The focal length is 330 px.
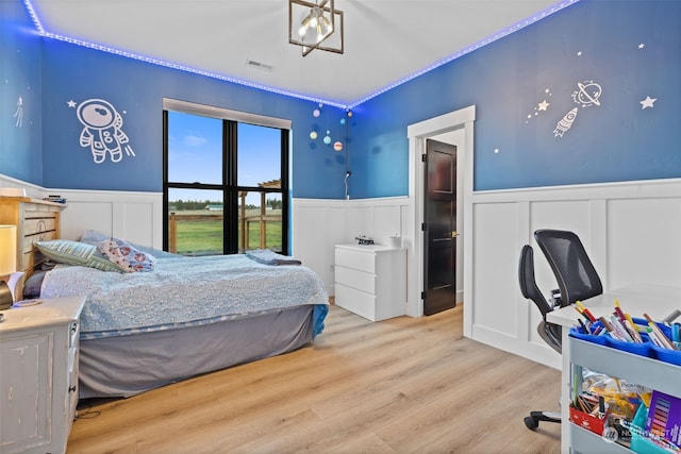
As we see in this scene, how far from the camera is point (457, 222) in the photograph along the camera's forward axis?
437 centimetres

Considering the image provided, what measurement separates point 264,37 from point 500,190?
255 centimetres

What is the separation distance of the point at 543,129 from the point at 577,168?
1.39ft

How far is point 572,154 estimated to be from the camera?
2486 millimetres

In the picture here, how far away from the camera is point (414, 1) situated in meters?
2.48

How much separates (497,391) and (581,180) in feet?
5.41

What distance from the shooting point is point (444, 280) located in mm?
4125

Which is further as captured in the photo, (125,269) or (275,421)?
(125,269)

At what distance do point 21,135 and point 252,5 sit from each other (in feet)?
6.46

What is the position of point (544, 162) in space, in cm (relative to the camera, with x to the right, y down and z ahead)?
(165, -52, 265)

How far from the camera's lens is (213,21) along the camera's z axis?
276 centimetres

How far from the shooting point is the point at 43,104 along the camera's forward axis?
3014mm

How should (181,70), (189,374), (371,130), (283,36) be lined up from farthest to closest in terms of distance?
(371,130), (181,70), (283,36), (189,374)

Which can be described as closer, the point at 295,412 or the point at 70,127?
the point at 295,412

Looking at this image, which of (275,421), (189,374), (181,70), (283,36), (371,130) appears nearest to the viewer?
(275,421)

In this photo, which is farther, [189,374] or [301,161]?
[301,161]

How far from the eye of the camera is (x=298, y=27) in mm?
2721

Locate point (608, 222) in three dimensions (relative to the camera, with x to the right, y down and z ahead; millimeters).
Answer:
(1876, -30, 2303)

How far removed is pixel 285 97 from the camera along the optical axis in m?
4.34

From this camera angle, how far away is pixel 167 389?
222cm

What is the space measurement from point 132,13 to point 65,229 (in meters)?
2.05

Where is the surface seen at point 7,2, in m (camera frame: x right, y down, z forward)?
(-2.12, -1.43, 2.10)

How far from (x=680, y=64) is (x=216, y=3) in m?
3.16
